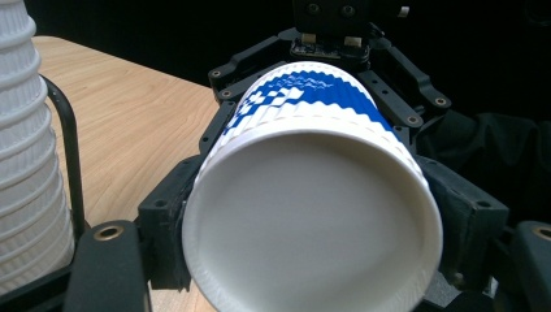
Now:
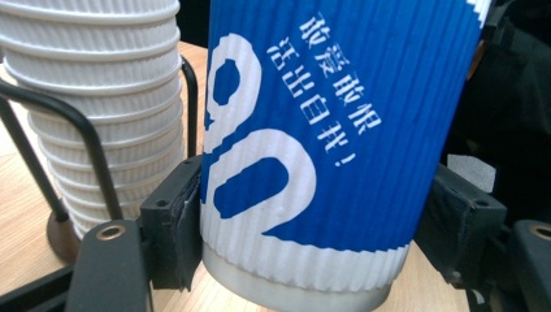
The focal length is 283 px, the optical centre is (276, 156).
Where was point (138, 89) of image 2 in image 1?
out of view
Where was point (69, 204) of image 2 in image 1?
out of view
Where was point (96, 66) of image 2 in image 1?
out of view
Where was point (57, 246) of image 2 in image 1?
out of view
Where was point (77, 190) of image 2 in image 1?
out of view
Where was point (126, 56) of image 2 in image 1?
out of view
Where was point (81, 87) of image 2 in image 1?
out of view
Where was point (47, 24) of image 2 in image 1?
out of view
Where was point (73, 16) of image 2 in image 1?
out of view
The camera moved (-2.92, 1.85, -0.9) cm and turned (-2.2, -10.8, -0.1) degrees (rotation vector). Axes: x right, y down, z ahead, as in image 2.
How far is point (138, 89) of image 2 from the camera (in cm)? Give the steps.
Same point in image 1: out of view, so can't triangulate
Estimated depth ≈ 13.1 cm
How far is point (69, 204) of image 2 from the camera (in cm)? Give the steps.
Same point in image 1: out of view, so can't triangulate
Estimated depth ≈ 17.2 cm
